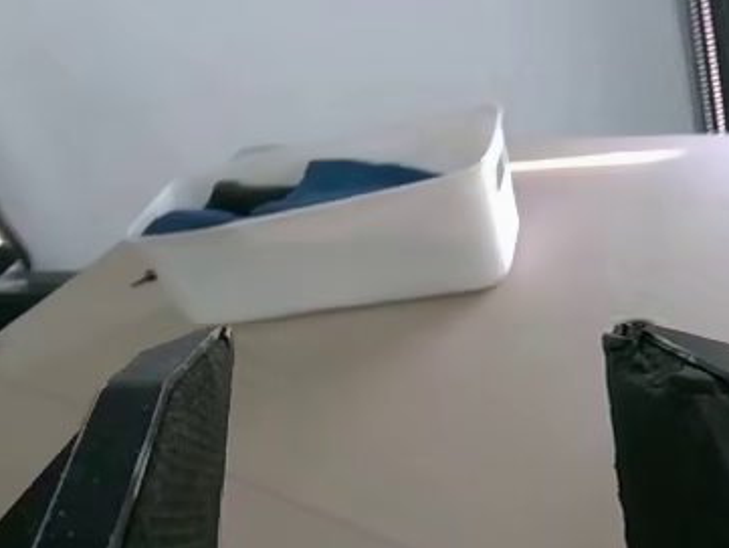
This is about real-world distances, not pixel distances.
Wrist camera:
### Measure how far the spot at x=11, y=518 and the spot at x=556, y=219 are from each other.
approximately 540 mm

### Length of the straight line joining the spot at x=667, y=304 and the spot at x=643, y=415?
approximately 386 mm

### What's the distance to the spot at x=556, y=219 from the camera position?
approximately 575 mm

### How far back from the lens is the spot at x=73, y=300?
approximately 761 mm

### Camera-to-spot at x=643, y=415 range?
approximately 88 mm

### what depth is the spot at x=414, y=176 at
approximately 545 mm

### Of the spot at x=11, y=518 and the spot at x=453, y=350, which sits deeper in the scene?
the spot at x=453, y=350

